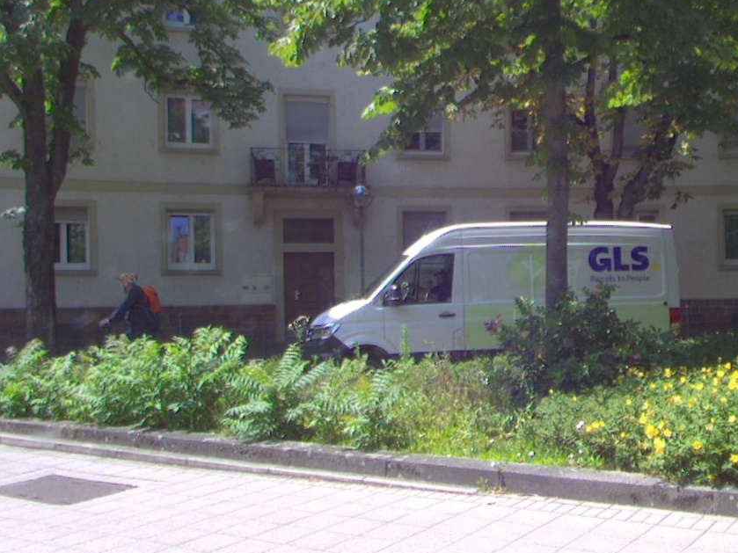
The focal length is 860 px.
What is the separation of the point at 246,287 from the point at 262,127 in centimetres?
412

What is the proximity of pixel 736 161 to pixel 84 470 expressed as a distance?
2036 centimetres

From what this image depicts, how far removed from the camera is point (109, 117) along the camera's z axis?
22.9 metres

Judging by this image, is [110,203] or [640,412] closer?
[640,412]

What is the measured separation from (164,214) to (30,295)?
491cm

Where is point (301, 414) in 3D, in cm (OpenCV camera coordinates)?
(-57, 115, 759)

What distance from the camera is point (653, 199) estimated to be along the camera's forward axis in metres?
19.0

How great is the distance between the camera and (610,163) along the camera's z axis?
1971 cm

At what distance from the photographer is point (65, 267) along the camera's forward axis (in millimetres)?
22756

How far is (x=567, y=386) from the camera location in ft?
23.7

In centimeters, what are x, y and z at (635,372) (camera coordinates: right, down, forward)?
(241, 83, 752)

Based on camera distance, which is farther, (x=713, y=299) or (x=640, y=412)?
(x=713, y=299)

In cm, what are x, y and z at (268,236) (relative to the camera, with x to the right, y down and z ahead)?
(-261, -100, 2367)

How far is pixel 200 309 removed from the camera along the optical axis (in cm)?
2328

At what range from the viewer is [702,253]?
23302 mm

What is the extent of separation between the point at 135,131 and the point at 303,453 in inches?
693

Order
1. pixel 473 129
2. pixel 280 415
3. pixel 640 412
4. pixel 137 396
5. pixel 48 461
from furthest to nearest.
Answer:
pixel 473 129
pixel 137 396
pixel 48 461
pixel 280 415
pixel 640 412

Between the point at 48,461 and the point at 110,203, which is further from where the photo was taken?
the point at 110,203

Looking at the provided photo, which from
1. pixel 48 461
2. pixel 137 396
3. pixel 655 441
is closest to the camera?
pixel 655 441

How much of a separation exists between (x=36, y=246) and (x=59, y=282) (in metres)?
3.56

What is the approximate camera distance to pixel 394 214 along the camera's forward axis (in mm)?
24000

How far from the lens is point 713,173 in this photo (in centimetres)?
2326

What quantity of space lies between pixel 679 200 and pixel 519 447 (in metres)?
18.9
